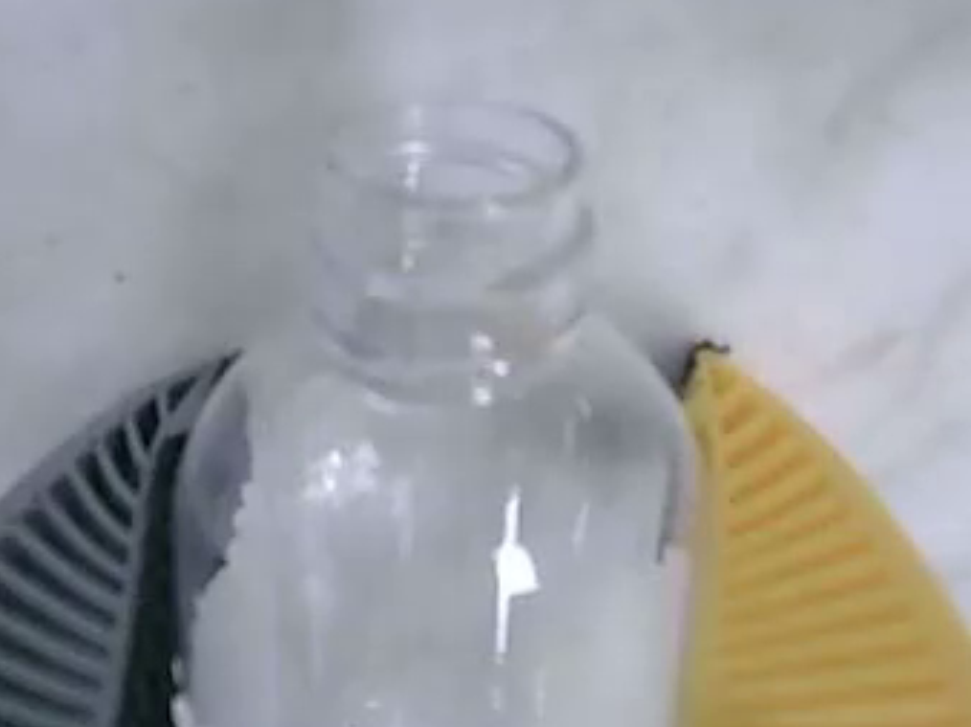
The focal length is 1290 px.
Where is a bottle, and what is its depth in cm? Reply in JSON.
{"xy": [432, 515], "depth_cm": 12.4}
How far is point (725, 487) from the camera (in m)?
0.130
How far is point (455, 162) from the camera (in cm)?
12.3
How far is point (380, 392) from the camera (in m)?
0.128
